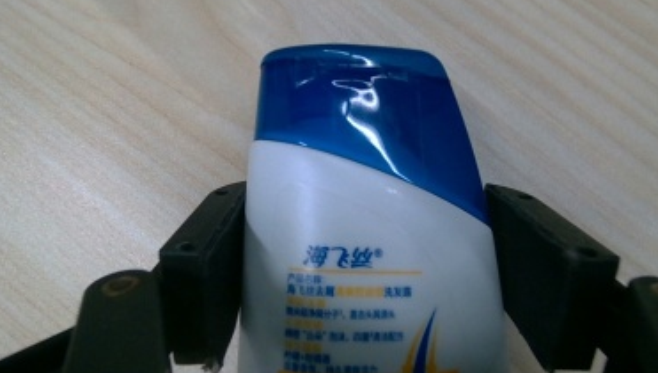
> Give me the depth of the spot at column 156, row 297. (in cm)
about 6.2 centimetres
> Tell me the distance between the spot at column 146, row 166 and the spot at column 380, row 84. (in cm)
about 7.2 centimetres
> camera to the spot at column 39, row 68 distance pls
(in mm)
about 112 millimetres
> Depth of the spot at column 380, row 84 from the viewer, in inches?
about 3.1 inches
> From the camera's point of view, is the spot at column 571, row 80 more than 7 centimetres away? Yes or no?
yes
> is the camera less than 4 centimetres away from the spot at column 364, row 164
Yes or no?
no
